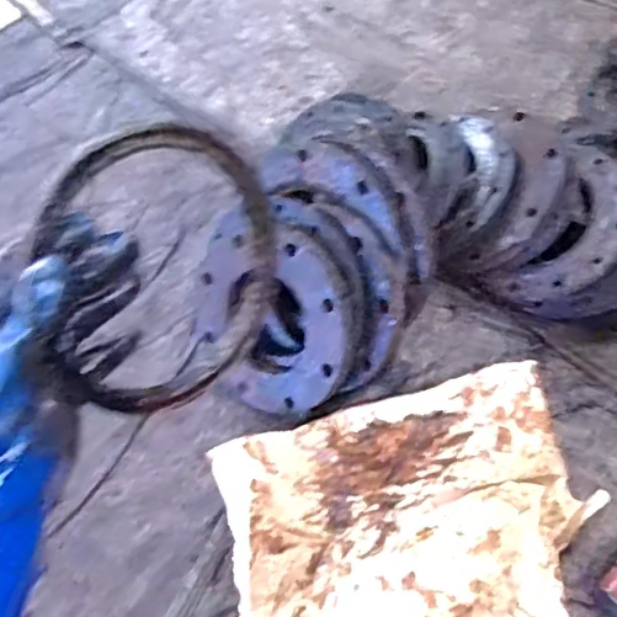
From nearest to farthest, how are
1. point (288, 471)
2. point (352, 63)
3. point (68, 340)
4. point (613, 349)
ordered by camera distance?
point (68, 340) < point (288, 471) < point (613, 349) < point (352, 63)

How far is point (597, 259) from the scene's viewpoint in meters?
0.885

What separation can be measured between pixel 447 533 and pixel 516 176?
18.25 inches

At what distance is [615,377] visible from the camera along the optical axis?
0.884m

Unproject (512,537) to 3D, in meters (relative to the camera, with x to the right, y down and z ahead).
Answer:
(0.213, 0.239, 0.734)

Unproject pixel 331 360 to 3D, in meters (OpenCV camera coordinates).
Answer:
(0.027, 0.058, 0.810)

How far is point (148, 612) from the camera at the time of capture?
80.6cm

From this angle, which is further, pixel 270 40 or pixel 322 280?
pixel 270 40

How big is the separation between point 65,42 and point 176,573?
0.968 metres

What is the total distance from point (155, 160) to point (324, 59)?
36.8 centimetres

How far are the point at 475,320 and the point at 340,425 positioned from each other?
232 mm

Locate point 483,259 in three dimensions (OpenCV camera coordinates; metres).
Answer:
(0.222, -0.062, 0.902)

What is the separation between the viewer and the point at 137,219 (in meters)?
1.093

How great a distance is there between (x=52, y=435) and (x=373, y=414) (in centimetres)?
52.8

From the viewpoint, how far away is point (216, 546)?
830mm

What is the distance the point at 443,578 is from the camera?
71.0 cm

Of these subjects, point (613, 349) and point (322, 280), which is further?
point (613, 349)

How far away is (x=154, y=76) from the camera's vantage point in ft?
4.035

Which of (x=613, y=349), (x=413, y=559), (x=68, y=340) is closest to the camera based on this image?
(x=68, y=340)

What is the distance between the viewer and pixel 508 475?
775 mm

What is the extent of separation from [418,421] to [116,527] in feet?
1.225

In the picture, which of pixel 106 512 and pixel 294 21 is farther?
pixel 294 21

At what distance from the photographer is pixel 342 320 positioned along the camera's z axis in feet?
2.618
